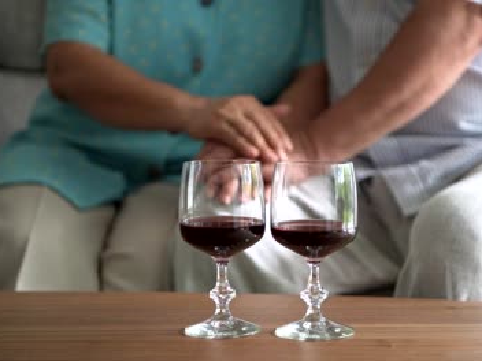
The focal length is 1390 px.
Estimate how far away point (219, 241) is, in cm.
119.6
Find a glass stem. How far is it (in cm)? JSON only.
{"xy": [314, 297], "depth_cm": 121.1}
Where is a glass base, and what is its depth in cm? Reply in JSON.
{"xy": [222, 328], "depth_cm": 119.5}
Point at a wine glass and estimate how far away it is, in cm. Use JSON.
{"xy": [314, 231], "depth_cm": 119.1}
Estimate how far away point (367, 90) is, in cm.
164.7
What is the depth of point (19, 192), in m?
1.768
